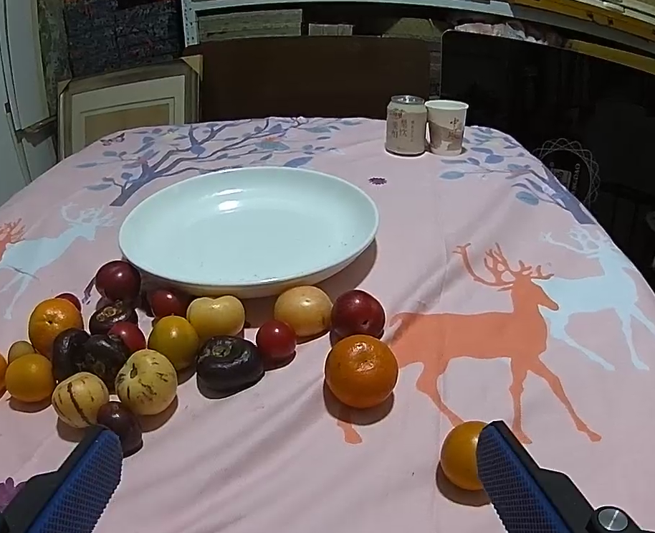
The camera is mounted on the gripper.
1. Using depth, how far is the small stray orange citrus fruit @ 462,453 from the paper cup @ 446,125?
0.575 meters
2. Roughly how far is the larger round orange mandarin @ 362,371 from the spot at 342,3 in the actual scene?
1.539 meters
3. Estimate the real-world distance between the spot at 298,344 and the spot at 238,253.
0.135 meters
4. Depth estimate for the small stray orange citrus fruit @ 462,453, please.
0.207 meters
5. Need to know if the larger round orange mandarin @ 362,371 is further from the camera than the spot at 254,15.
No
6. I'd like the distance from the camera to the paper cup @ 446,125.
0.668 meters
7. What is the depth value of the spot at 196,15?
1.429 meters
8. At what distance from the camera does the spot at 207,233 appear?
0.454 meters
